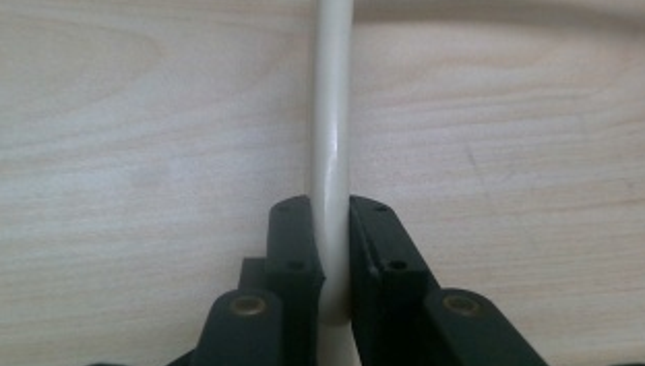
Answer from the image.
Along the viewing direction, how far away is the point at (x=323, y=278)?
The depth is 0.091 meters.
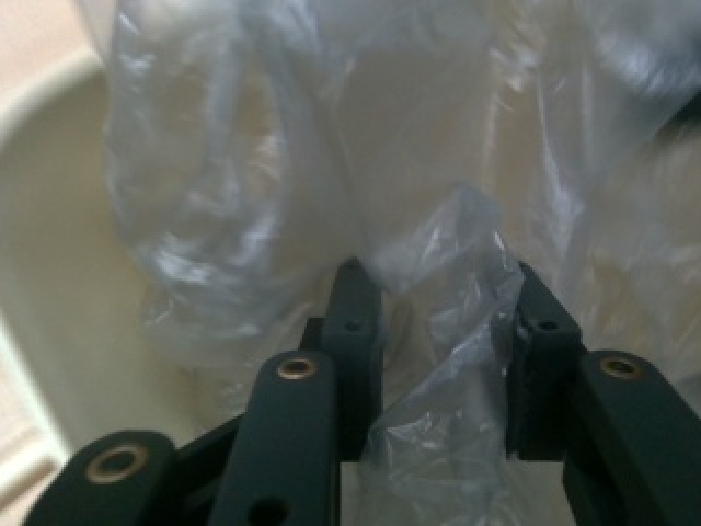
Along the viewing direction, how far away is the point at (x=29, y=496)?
The depth is 0.199 meters.
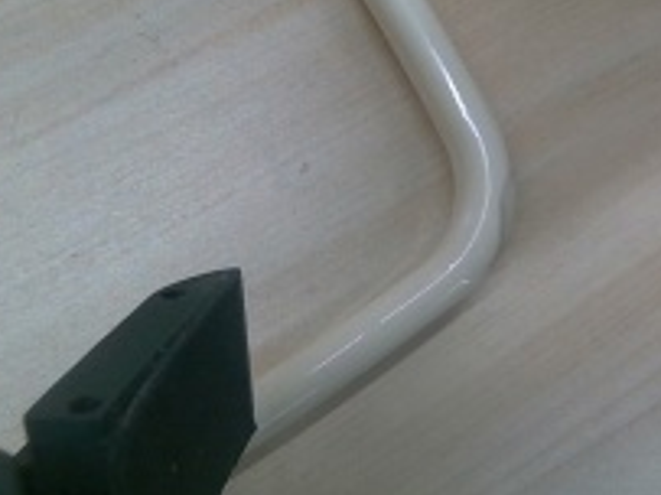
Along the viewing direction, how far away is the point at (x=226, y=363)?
The depth is 0.093 meters.
